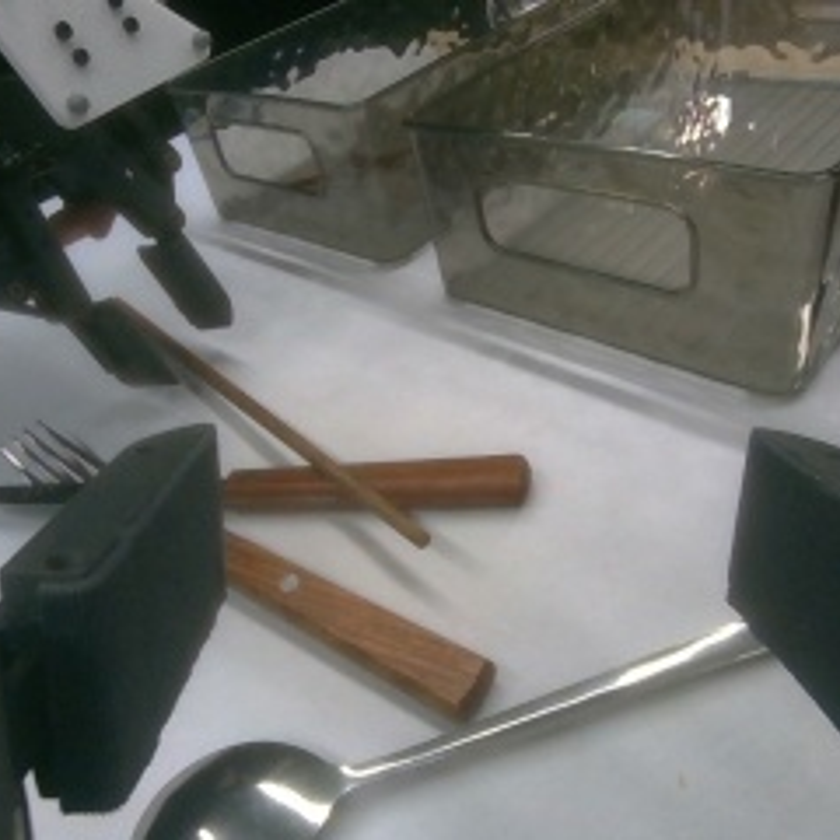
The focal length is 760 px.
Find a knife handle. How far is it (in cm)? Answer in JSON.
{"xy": [386, 642], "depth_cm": 19.2}
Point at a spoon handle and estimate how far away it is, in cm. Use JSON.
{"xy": [722, 649], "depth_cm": 18.3}
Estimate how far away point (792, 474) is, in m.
0.089
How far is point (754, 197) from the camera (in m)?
0.200
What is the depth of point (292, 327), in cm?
33.4
